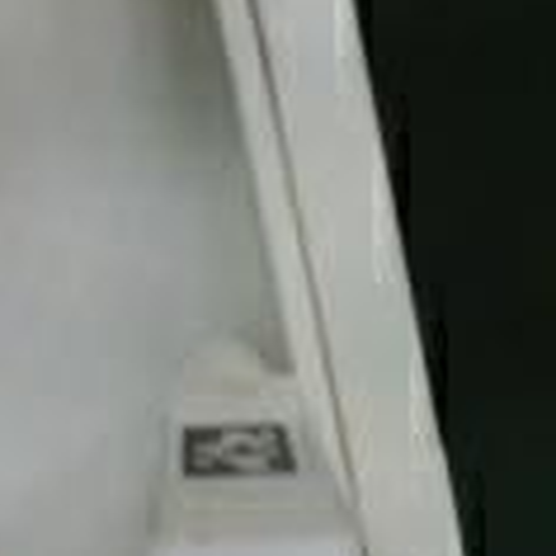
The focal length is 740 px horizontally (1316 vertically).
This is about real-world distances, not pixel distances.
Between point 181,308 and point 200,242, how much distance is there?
0.01 m

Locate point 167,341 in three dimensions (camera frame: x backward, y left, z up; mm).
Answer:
(-192, 29, -9)

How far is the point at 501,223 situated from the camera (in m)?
0.20

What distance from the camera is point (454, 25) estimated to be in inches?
7.71

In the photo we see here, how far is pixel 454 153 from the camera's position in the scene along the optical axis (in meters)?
0.20

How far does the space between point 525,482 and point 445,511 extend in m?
0.04

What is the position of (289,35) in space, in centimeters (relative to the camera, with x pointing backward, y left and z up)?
(-16.5, -0.3, 3.0)

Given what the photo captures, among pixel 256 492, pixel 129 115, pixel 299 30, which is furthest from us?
pixel 129 115

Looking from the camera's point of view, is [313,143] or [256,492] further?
[313,143]

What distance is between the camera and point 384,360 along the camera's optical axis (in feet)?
0.57

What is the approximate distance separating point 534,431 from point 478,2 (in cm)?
6.8

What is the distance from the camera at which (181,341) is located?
0.630 feet

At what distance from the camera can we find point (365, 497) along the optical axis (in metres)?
0.17

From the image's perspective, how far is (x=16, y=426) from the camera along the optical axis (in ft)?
0.62

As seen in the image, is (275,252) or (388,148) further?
(388,148)

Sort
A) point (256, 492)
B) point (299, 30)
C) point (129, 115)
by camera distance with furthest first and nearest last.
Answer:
point (129, 115) → point (299, 30) → point (256, 492)

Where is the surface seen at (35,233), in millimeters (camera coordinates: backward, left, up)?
(-186, 61, 6)

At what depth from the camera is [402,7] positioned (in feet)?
0.64

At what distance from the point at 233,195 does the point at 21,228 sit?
53 millimetres

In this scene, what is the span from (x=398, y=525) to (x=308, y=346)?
0.03m

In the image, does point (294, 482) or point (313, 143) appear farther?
point (313, 143)

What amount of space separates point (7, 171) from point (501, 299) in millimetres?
131

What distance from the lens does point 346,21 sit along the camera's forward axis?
16.6 centimetres
